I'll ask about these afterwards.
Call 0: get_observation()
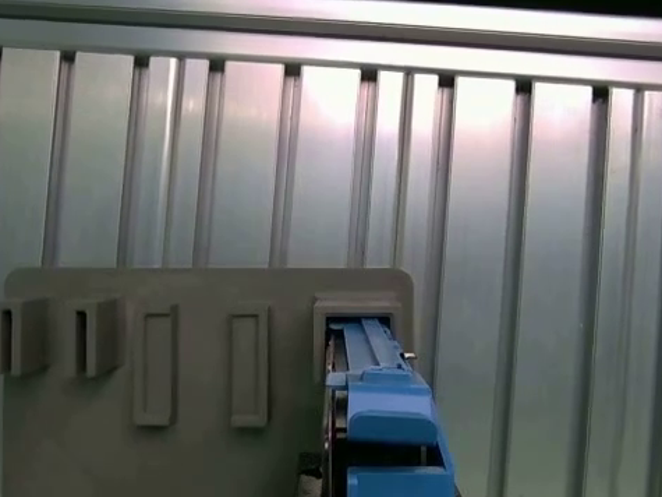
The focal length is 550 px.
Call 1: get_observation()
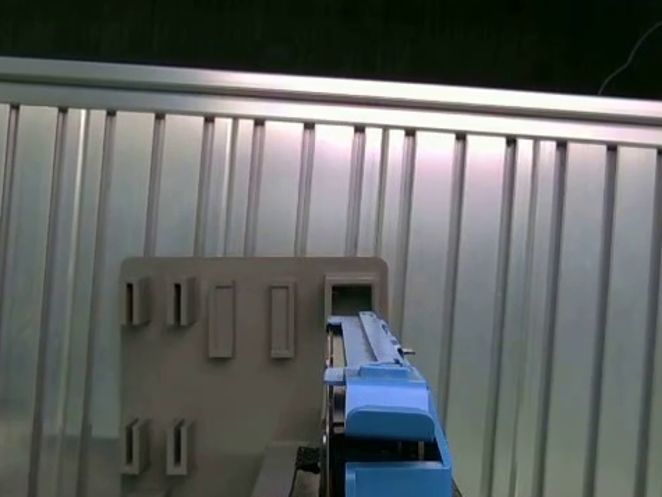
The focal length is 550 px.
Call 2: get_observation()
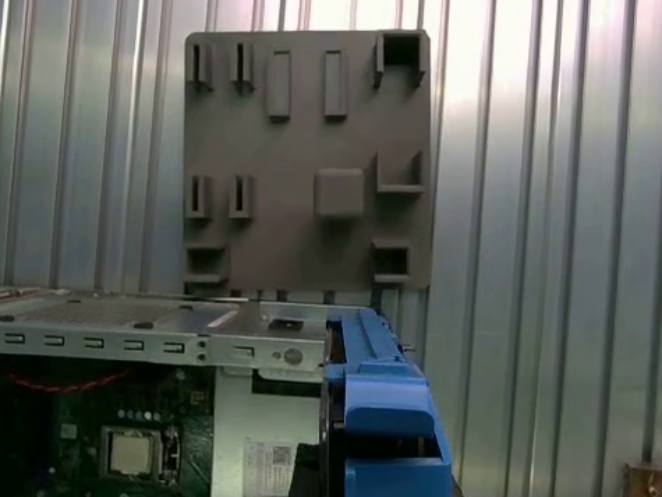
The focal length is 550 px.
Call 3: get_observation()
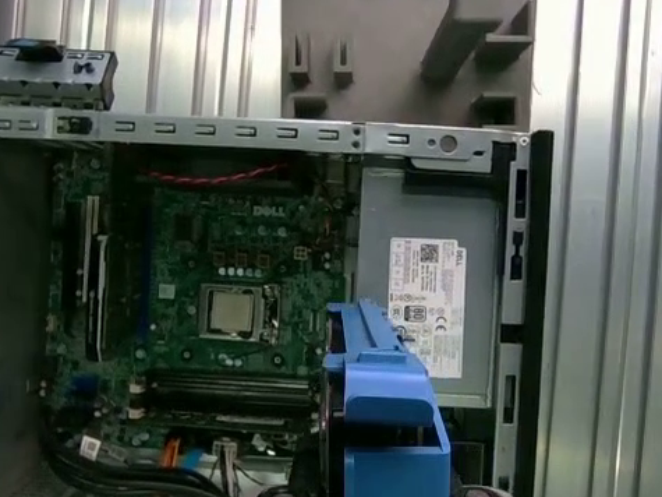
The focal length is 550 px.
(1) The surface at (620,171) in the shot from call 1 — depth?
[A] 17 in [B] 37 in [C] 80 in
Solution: A
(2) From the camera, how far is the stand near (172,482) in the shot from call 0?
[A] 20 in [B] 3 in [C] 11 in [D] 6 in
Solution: C
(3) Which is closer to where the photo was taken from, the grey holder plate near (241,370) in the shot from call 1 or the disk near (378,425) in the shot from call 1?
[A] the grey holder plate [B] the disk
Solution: B
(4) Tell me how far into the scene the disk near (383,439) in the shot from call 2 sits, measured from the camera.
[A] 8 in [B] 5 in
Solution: B
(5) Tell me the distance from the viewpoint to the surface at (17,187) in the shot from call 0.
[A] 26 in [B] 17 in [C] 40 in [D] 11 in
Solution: D
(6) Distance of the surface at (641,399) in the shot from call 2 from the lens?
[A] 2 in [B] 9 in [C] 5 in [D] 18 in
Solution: D
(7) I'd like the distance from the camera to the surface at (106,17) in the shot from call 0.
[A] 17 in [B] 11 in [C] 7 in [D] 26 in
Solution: B
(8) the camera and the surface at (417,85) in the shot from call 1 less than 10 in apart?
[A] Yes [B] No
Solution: B
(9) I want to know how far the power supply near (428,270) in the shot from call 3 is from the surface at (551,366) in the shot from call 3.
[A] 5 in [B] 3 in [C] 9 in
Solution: C
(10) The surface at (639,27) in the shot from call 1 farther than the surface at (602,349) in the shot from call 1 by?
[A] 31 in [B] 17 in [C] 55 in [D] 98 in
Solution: A
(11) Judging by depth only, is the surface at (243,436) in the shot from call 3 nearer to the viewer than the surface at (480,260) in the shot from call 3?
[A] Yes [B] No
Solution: B
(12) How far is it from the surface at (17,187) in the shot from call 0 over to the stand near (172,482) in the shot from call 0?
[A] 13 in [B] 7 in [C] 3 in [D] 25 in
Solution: B
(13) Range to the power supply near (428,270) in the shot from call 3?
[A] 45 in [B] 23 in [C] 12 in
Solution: C
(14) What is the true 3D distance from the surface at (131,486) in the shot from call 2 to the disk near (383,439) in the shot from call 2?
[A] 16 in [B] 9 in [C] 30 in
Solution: A
